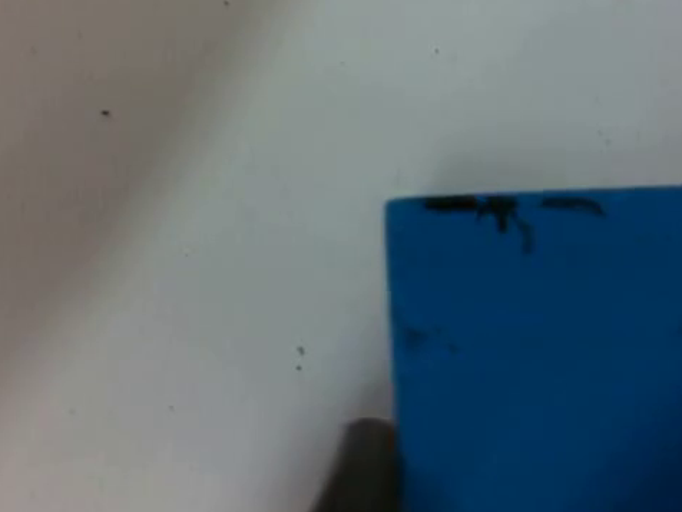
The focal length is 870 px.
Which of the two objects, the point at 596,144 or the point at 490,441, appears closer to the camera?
the point at 490,441

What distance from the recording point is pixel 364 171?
173 mm

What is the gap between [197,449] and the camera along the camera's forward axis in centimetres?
15.8

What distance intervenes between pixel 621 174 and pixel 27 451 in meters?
0.122

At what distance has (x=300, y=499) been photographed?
0.154 metres

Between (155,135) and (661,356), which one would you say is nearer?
(661,356)

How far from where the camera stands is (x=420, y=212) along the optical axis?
0.120 metres

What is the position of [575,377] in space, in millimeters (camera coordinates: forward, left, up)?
(112, -30, -16)

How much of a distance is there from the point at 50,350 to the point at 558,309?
98 mm

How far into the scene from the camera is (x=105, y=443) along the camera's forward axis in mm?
160

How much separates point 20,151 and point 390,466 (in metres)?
0.116

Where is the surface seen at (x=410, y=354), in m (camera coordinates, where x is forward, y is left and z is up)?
(0.114, -0.009, -0.013)

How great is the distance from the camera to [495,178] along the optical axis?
0.171 m

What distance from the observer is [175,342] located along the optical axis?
6.49 inches

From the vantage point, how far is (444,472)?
0.355 feet

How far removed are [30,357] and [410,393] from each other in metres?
0.086

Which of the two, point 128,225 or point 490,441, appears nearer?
point 490,441

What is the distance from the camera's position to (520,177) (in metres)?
0.170

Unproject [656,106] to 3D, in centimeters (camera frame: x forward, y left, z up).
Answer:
(17.3, -6.3, 3.0)

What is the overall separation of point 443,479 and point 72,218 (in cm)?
10.0

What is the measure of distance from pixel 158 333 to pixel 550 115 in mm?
88
